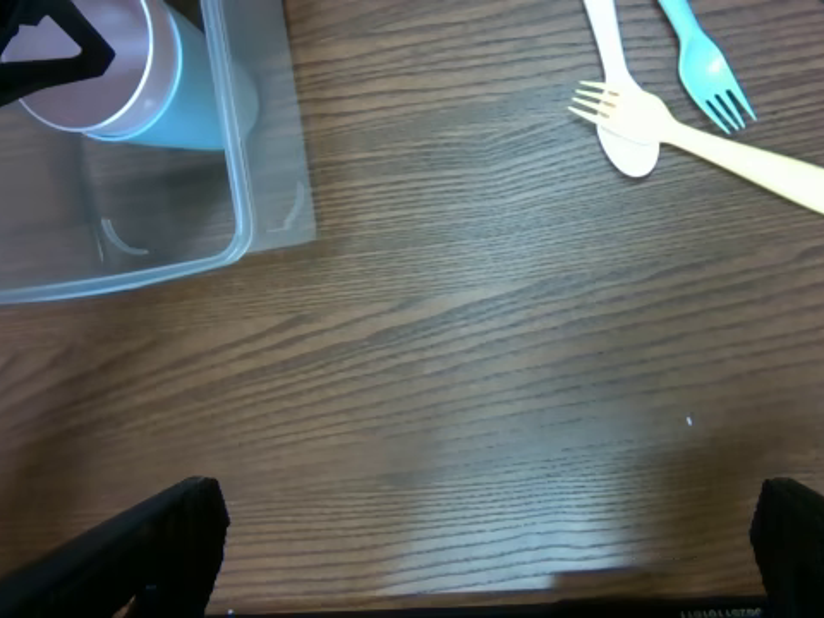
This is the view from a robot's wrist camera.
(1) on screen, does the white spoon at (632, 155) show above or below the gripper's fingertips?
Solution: above
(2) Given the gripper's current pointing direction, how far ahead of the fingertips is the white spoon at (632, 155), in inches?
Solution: 9
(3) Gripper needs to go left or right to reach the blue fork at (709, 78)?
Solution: right
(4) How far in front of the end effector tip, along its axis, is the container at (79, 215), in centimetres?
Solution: 30
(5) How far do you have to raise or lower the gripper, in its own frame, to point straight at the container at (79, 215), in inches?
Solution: down: 1
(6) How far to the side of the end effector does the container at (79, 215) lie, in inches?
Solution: left: 11
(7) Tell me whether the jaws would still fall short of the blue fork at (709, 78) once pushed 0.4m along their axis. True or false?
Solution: false
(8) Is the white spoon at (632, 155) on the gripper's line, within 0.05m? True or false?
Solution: false
